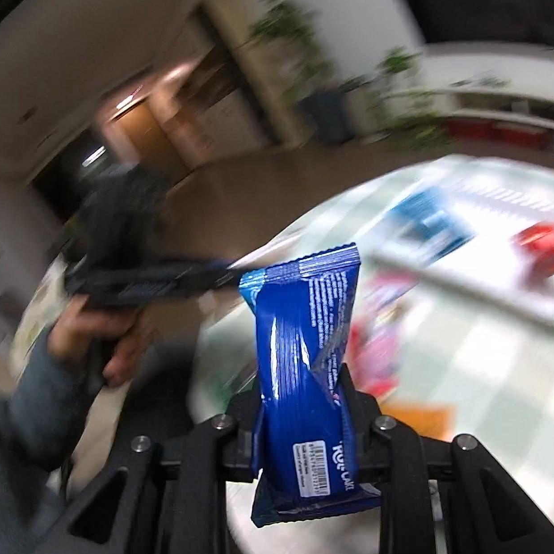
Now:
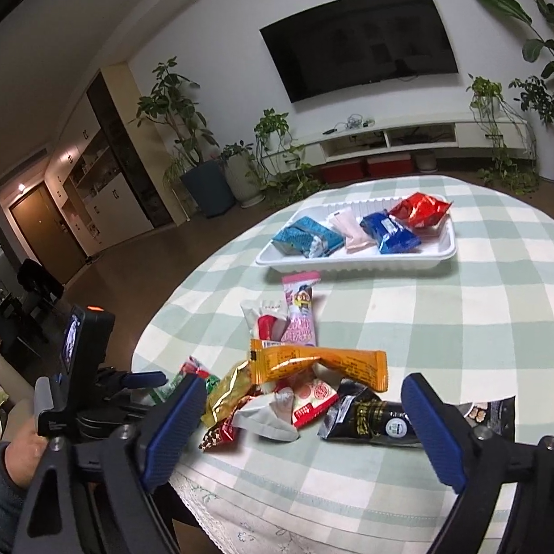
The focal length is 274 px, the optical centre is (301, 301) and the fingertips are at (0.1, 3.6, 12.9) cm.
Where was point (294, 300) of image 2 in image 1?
[382, 311]
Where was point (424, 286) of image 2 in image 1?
[529, 341]
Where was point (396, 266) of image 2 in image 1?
[507, 306]
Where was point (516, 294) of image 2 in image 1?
out of view
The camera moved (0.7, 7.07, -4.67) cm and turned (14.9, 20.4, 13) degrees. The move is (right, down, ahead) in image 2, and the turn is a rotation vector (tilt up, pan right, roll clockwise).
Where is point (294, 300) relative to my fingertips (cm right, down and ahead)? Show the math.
Match in image 1: (382, 311)
Lens distortion: small
With the camera's turn undone = (382, 311) rotated by (-14.9, -20.4, -13) degrees = (292, 375)
Disparity in y = 375 - 300 = 75 px
Pixels from centre = 375 - 301 = 74 px
Depth = (focal length * move down - pixels from centre * move ahead) / disparity = (274 * 7.07 - 74 * (-4.67)) / 75 = (1937.18 - (-345.58)) / 75 = 2282.76 / 75 = 30.4 cm
Right of the camera = (x - centre x) * depth / focal length = (294 - 301) * 30.4 / 274 = -0.8 cm
Down from the camera = (y - centre y) * depth / focal length = (300 - 301) * 30.4 / 274 = -0.1 cm
Offset = (right, down, depth) - fingertips = (-0.8, -0.1, 30.4) - (0.1, 3.6, 12.9) = (-0.9, -3.7, 17.5) cm
Between the fingers? no
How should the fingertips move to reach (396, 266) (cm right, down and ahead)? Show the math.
Match in image 1: (507, 306)
Lens distortion: too large to triangulate
Depth by eye ~ 32.1 cm
Right of the camera ~ 11.6 cm
Down from the camera ~ -4.3 cm
Offset = (right, down, depth) - fingertips = (11.6, -4.3, 32.1) - (0.1, 3.6, 12.9) = (11.5, -7.9, 19.2) cm
Between the fingers? no
